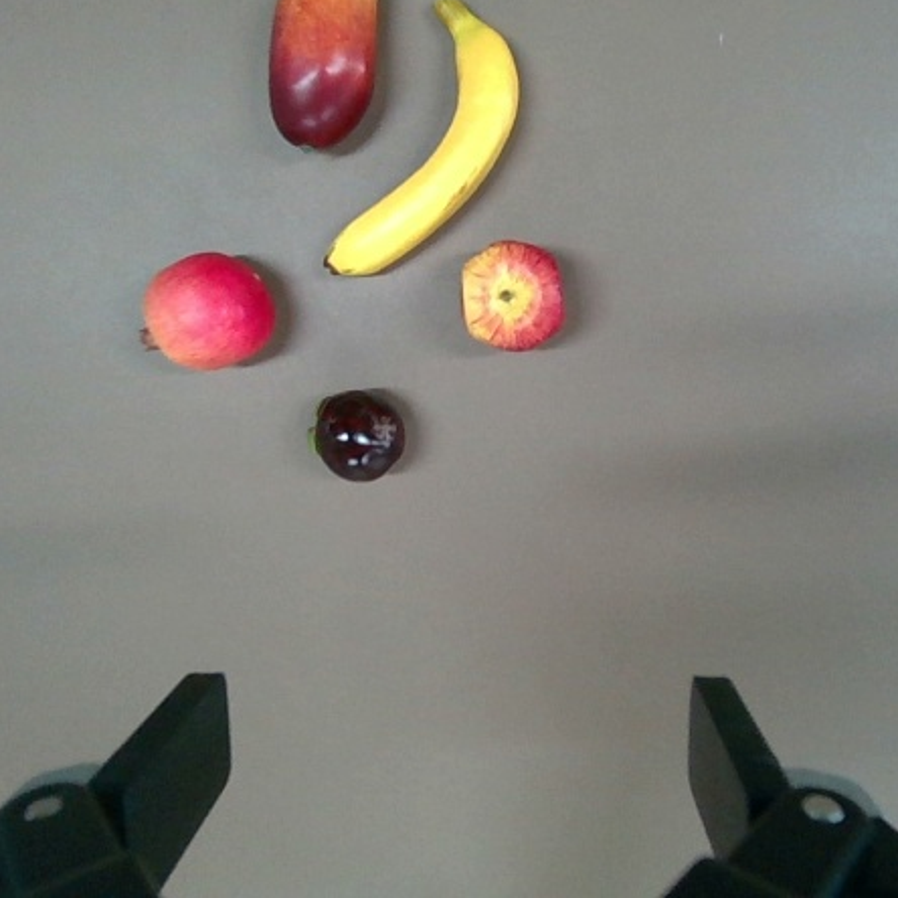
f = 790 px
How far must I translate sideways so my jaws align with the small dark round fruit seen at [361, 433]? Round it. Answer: Left by 0.09 meters
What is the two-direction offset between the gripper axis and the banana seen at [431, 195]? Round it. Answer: Left by 0.04 meters; up by 0.18 meters
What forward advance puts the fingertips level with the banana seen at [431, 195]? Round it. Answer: 0.35 meters
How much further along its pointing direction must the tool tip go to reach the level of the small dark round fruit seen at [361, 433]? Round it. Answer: 0.35 meters
